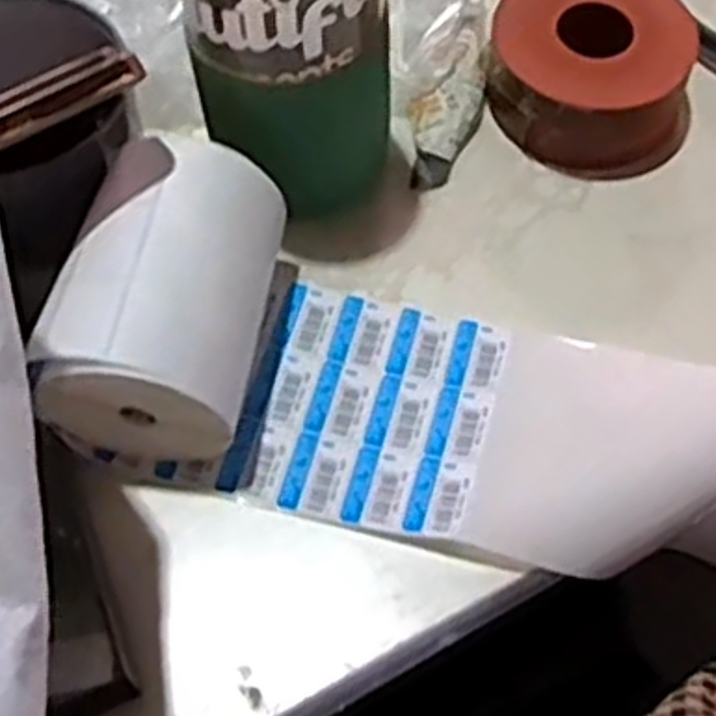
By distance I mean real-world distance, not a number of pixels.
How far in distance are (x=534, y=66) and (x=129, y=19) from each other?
19.9 cm

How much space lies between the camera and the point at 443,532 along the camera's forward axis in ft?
1.44

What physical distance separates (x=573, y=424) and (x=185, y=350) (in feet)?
0.55

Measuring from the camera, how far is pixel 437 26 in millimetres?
556

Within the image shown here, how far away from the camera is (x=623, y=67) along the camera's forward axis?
0.51m

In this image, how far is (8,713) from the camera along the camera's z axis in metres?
0.28

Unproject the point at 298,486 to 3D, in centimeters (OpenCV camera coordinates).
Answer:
(-2.4, 5.3, 46.4)

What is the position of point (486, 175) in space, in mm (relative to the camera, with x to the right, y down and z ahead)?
(64, -91, 539)

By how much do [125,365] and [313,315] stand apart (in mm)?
118

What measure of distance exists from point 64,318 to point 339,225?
6.27 inches

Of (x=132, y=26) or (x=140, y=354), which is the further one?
(x=132, y=26)

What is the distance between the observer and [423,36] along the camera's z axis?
1.836 feet

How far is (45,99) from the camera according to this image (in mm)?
408

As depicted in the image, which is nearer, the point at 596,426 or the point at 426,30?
the point at 596,426

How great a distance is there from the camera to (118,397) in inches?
16.80

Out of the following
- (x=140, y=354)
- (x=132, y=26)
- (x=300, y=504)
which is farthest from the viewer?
(x=132, y=26)

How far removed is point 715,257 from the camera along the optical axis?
0.53 m

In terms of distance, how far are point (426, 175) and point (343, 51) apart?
0.11 metres

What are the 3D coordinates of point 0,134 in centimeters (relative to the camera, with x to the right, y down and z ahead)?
(-12.8, -8.1, 40.3)

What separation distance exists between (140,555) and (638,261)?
0.27 metres

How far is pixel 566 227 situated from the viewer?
1.732 ft

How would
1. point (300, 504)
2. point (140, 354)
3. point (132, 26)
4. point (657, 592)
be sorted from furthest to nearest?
point (657, 592) > point (132, 26) > point (300, 504) > point (140, 354)

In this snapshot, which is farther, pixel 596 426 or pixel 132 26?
pixel 132 26
